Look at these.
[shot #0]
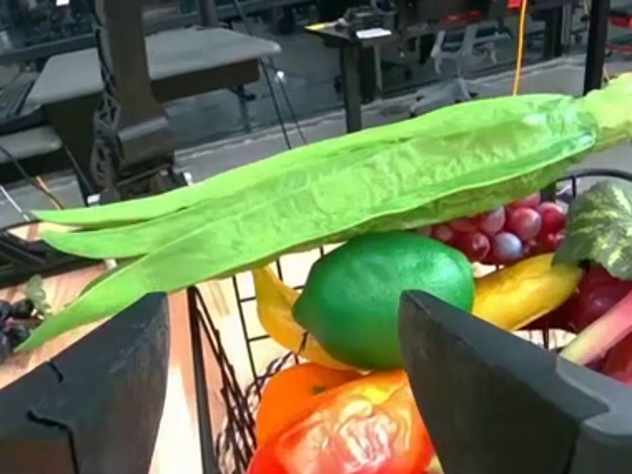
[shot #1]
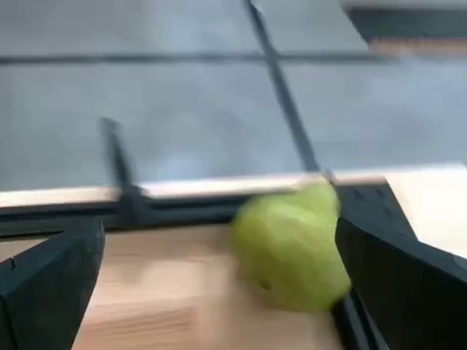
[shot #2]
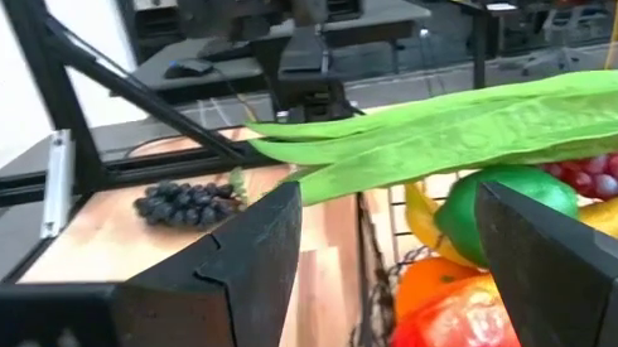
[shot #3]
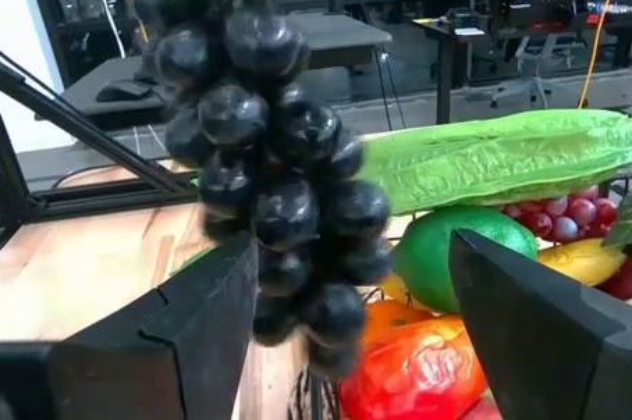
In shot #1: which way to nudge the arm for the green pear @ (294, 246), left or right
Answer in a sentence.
I'm going with right.

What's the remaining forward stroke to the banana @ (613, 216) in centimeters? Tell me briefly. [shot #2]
13.3cm or so.

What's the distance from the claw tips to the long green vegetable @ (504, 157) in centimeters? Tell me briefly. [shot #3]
18.0cm away.

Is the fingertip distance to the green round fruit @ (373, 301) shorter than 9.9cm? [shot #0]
nope

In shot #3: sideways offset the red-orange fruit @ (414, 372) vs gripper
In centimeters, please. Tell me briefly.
Maybe 3.7cm right.

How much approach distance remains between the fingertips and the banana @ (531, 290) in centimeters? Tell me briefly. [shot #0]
About 14.6cm.

